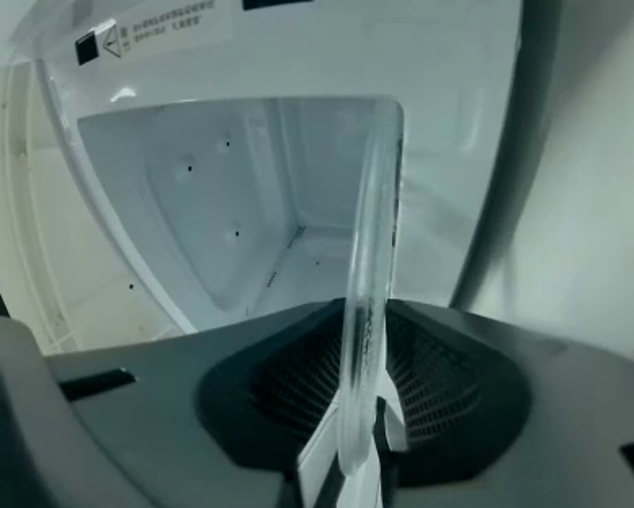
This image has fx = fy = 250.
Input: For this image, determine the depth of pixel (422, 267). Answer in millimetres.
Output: Roughly 94 millimetres from the viewpoint.
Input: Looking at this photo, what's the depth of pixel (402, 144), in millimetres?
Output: Depth: 61 millimetres.
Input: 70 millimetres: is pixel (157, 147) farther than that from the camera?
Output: yes
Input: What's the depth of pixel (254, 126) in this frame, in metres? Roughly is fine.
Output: I'd estimate 0.29 metres.
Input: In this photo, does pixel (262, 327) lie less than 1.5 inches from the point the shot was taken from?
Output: no
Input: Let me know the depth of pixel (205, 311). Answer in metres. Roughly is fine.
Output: 0.25 metres or so.
